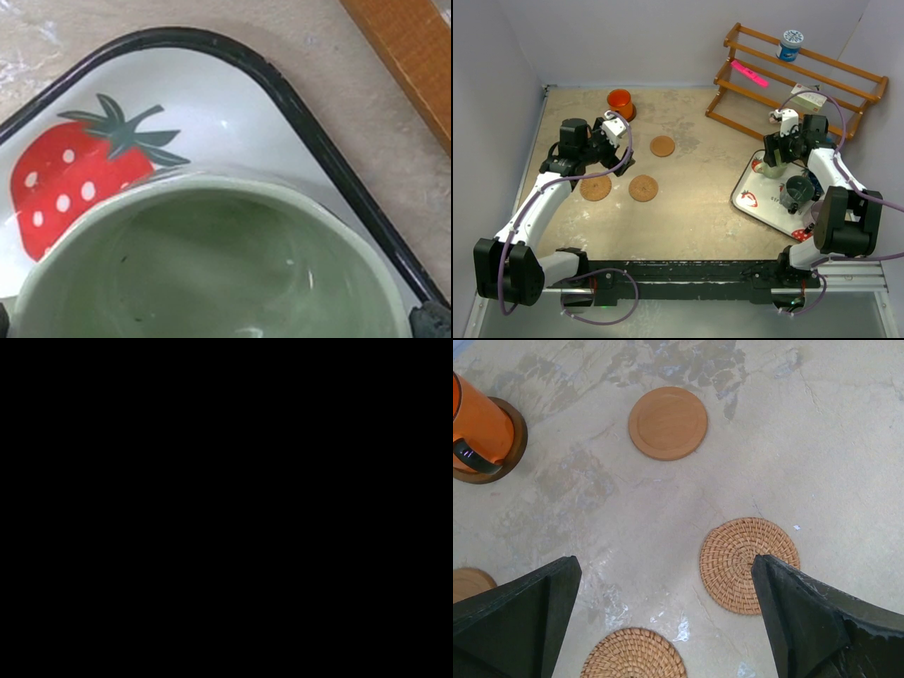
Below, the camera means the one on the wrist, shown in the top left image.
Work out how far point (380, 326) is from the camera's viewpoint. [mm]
~148 mm.

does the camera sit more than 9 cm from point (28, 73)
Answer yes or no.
Yes.

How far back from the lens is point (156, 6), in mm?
~224 mm.

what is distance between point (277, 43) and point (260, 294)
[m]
~0.087 m.

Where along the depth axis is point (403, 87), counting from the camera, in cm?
~20.8 cm.

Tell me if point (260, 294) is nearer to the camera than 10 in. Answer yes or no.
Yes.

